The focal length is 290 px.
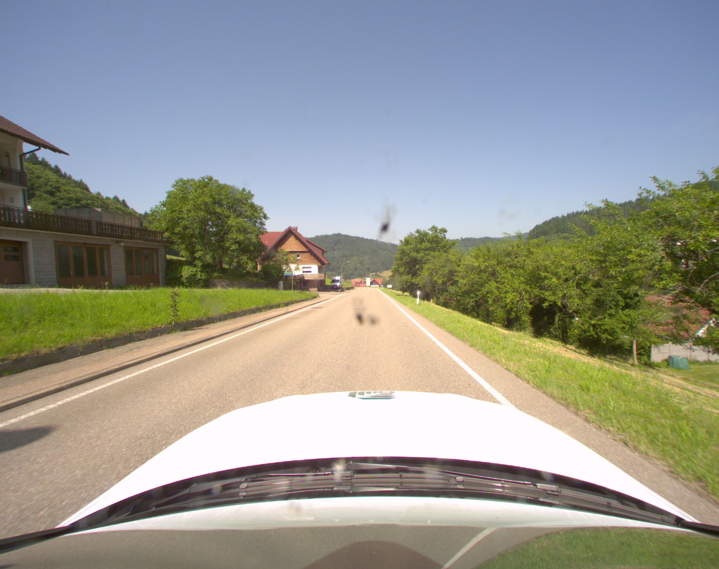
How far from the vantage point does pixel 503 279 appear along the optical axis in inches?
550

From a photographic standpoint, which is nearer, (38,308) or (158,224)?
(38,308)

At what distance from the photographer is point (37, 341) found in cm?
576

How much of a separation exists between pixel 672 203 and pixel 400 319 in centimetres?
846

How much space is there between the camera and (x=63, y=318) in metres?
6.82

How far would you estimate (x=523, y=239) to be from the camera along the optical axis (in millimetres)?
15370

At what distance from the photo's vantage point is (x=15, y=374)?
503cm

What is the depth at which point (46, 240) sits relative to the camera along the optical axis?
1876 cm

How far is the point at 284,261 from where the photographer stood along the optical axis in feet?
142

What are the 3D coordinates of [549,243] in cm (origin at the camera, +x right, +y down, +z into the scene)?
(1201, -255, 1763)

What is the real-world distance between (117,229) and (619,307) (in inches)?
1345

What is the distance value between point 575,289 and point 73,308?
731 inches

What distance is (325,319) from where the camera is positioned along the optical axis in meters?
12.6

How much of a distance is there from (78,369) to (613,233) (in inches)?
455

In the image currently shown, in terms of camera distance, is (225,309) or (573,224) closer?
(573,224)

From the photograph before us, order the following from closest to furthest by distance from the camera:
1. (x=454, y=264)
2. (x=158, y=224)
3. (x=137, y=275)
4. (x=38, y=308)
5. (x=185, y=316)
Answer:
(x=38, y=308) < (x=185, y=316) < (x=454, y=264) < (x=137, y=275) < (x=158, y=224)

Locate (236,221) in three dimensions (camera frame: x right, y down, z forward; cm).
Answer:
(-1283, -645, 3017)

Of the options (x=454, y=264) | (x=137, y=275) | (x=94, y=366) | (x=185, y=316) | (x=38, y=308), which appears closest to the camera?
(x=94, y=366)

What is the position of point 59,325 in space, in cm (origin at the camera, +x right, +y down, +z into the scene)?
(-668, 91, 659)

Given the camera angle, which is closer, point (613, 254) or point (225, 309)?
point (613, 254)

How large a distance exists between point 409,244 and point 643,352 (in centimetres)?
2340

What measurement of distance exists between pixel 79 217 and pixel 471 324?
103 feet

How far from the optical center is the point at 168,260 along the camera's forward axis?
32.3 meters
